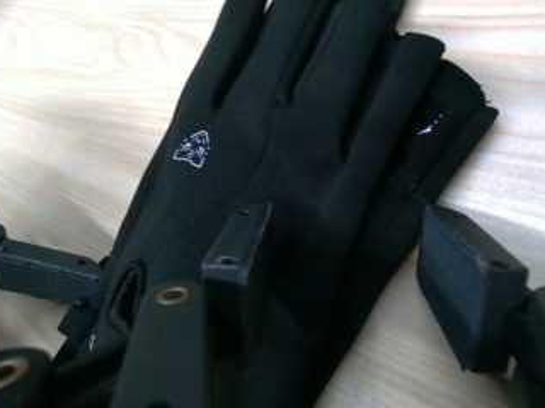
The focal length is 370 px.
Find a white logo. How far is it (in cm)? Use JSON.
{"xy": [193, 150], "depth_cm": 12.5}
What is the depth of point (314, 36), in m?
0.138
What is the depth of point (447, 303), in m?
0.079
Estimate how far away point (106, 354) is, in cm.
6.1
